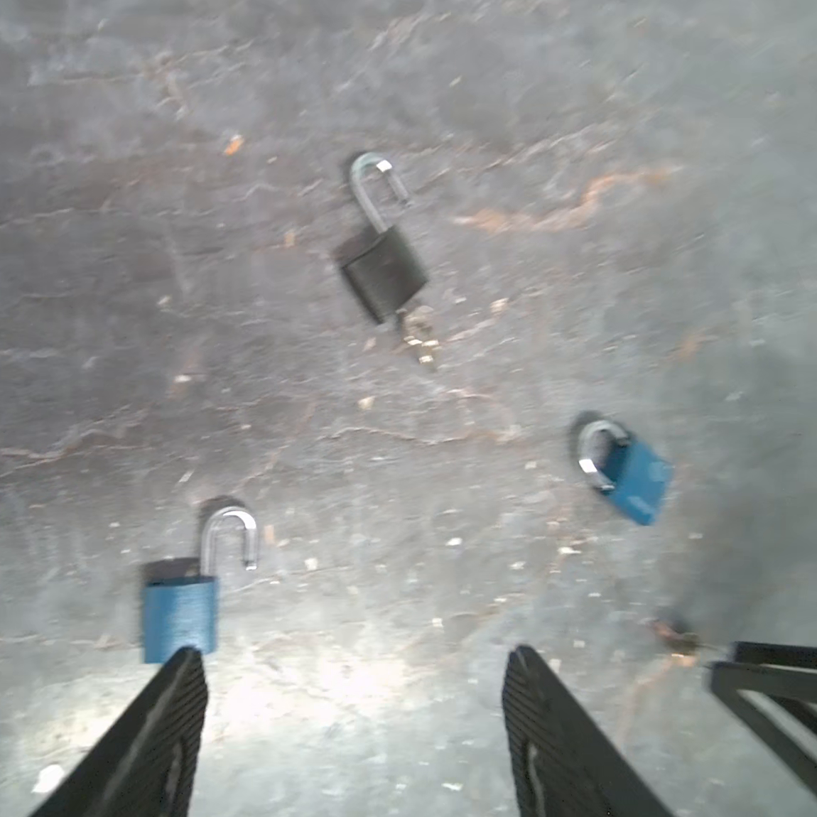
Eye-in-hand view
- Is it accurate to tell a viewer of this photo that the blue padlock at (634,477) sits on the right side of the silver shackle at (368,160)?
- Yes.
- Which way would a fan aimed from the silver shackle at the blue padlock push the air, left or right as seen by the camera?
- Right.
- If you read the image row by row starting at the bottom edge, which of the blue padlock or the silver shackle comes up first?
- The blue padlock.
